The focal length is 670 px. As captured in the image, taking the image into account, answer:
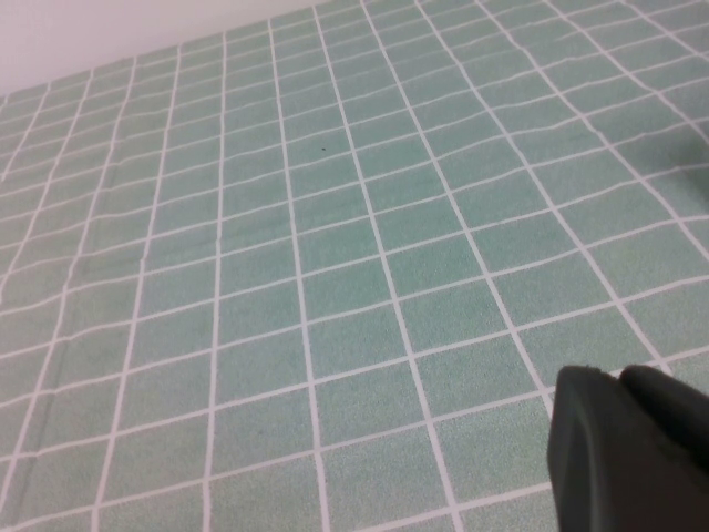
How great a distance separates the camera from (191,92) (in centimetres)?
73.7

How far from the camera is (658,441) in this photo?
8.6cm

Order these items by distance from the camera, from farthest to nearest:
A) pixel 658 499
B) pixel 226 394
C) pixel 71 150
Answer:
pixel 71 150 > pixel 226 394 > pixel 658 499

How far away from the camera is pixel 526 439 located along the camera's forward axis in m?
0.30

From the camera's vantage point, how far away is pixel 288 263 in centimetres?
45.2

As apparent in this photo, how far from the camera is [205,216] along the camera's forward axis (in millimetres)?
529

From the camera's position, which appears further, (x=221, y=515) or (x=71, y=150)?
(x=71, y=150)

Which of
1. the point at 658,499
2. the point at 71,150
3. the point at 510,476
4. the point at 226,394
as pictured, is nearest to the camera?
the point at 658,499

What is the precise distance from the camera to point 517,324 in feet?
1.16

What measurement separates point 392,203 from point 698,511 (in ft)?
1.34

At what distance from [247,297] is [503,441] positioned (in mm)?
199

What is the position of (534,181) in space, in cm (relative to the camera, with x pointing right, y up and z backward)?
(12.1, 6.3, -44.4)

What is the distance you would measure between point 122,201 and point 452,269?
0.33 meters

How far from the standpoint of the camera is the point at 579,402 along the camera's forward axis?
0.10 m

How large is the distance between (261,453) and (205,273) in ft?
0.56

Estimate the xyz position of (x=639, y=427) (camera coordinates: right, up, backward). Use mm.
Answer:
(38, -20, -89)

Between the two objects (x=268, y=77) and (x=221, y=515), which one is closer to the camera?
(x=221, y=515)

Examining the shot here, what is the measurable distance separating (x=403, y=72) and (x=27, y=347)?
39.5 centimetres

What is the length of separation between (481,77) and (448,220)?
0.643 feet

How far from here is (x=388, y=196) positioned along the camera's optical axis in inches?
18.83

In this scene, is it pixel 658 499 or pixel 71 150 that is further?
pixel 71 150

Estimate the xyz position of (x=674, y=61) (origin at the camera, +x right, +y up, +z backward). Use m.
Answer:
(0.242, 0.161, -0.506)

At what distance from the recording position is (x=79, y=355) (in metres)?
0.44
